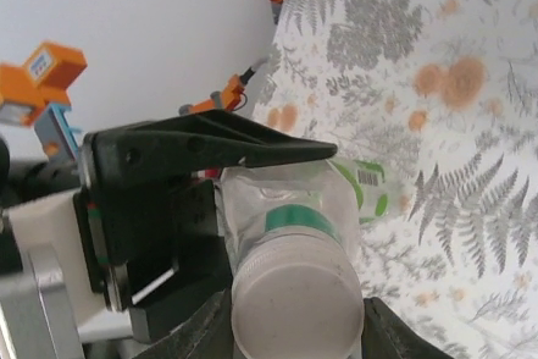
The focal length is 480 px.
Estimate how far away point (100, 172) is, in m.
0.205
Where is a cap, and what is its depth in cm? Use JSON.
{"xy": [298, 309], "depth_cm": 13.0}
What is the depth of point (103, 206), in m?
0.212
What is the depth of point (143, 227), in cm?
23.7
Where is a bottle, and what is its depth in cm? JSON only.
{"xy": [290, 219], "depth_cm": 16.5}
